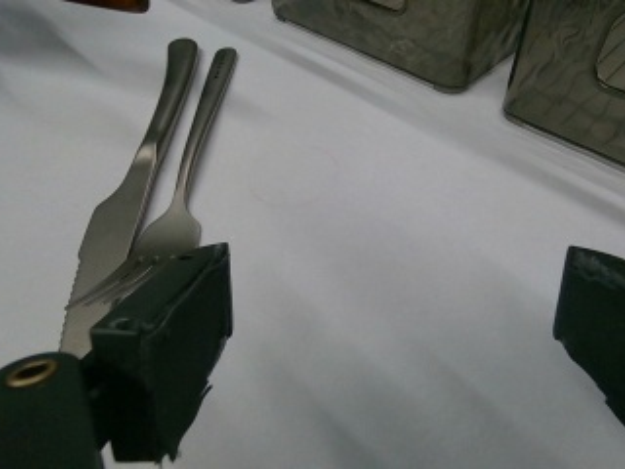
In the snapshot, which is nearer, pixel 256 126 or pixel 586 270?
pixel 586 270

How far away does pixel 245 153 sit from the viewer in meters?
0.198

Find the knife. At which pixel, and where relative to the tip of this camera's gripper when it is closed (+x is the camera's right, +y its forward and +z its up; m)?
(127, 210), offset (-0.093, 0.066, 0.016)

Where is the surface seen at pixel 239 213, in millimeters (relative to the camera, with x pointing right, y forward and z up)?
(-29, 173, 8)

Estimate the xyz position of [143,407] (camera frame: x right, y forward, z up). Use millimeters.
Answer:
(-24, 64, -25)

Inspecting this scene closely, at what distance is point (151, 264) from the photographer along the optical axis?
0.159 metres

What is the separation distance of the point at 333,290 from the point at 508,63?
169 millimetres

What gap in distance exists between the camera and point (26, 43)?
29.6 cm

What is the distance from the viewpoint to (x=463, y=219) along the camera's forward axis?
0.157m

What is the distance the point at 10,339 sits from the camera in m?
0.149

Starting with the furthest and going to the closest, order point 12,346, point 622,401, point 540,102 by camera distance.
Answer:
1. point 540,102
2. point 12,346
3. point 622,401

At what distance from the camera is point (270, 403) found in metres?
0.123

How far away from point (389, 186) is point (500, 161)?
5.0 cm

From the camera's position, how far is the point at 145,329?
0.063 m

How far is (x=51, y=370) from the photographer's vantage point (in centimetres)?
6.1

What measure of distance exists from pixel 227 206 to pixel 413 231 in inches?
2.97

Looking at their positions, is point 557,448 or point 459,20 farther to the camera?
point 459,20

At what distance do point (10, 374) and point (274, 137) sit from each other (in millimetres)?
156
